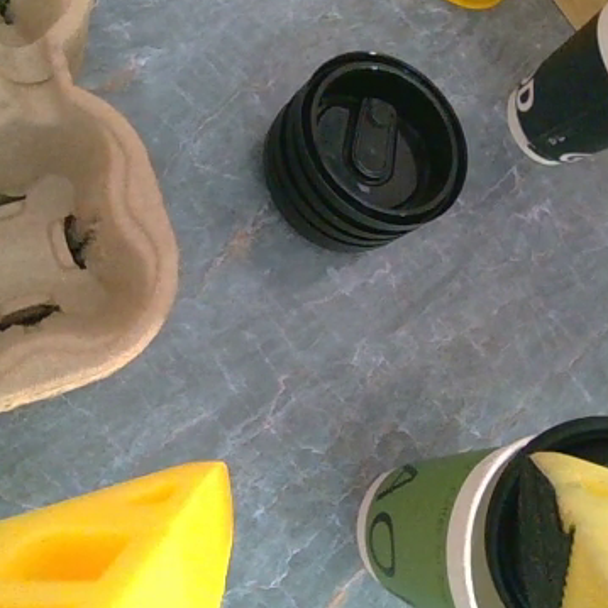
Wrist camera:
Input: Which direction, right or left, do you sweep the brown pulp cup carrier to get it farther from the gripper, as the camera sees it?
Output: Left
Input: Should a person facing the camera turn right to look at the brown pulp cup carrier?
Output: Yes
